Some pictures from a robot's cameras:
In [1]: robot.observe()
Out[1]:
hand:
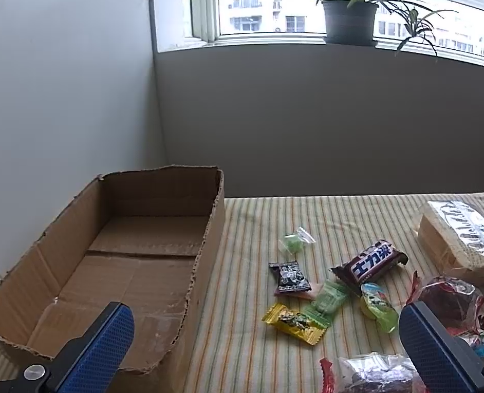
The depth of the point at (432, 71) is 680 mm.
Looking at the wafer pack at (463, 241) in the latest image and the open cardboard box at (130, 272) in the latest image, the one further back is the open cardboard box.
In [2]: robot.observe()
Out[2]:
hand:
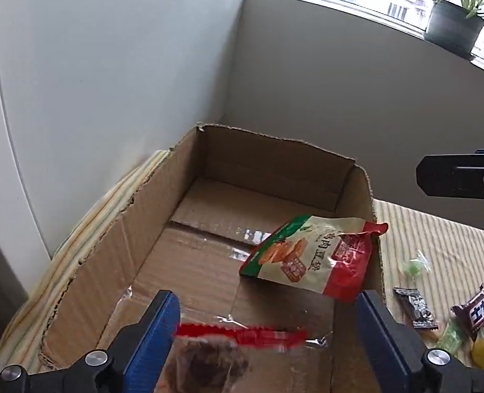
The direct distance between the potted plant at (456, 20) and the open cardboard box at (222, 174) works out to 662 mm.
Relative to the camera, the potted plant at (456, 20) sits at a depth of 517 mm.
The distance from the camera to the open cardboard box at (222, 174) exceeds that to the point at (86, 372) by 262 mm.
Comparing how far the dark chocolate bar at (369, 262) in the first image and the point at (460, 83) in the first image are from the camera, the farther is the point at (460, 83) in the first image.
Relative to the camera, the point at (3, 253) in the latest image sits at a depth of 147 mm.
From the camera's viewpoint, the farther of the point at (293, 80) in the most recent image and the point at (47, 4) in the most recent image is the point at (293, 80) in the most recent image.
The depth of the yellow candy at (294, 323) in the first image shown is 231 mm.
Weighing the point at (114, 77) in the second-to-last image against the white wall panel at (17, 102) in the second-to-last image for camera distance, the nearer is the white wall panel at (17, 102) in the second-to-last image.
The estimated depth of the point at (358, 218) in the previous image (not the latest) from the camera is 363 mm.
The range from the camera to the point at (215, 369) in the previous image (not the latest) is 205 mm.
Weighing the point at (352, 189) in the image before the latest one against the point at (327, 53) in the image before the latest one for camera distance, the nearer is the point at (327, 53) in the image before the latest one.
